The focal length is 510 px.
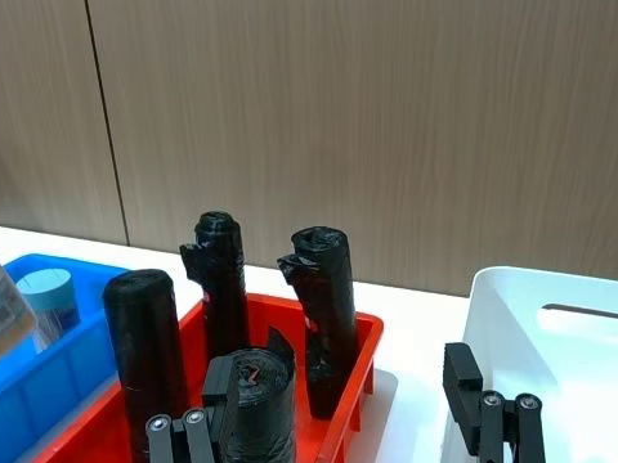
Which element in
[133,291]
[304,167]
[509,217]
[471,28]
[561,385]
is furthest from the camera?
[304,167]

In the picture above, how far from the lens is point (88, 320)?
1.530 feet

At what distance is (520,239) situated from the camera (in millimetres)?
572

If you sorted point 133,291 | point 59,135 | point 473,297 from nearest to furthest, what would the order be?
point 133,291 → point 473,297 → point 59,135

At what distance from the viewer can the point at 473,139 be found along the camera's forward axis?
54.6cm

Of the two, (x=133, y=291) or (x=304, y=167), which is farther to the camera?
(x=304, y=167)

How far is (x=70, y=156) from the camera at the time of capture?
746 mm

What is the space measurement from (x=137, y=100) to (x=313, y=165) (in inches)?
10.08

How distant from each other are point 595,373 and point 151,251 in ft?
1.929

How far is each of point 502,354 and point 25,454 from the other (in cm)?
41.7

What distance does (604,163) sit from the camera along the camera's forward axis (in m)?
0.510

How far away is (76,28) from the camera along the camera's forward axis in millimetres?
656

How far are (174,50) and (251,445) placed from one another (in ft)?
1.706

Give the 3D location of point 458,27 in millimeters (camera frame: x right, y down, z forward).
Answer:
(155, -211, 506)

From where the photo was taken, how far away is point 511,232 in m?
0.572

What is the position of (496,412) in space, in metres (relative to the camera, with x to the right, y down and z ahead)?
(0.049, 0.047, 0.132)

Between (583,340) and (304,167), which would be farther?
(304,167)

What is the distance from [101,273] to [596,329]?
49.1cm

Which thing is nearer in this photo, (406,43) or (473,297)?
(473,297)

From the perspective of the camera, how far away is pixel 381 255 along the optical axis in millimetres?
641

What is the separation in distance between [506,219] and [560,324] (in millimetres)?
159

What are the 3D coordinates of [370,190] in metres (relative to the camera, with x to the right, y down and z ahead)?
(0.074, -0.049, 0.611)

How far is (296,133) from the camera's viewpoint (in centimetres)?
61.4
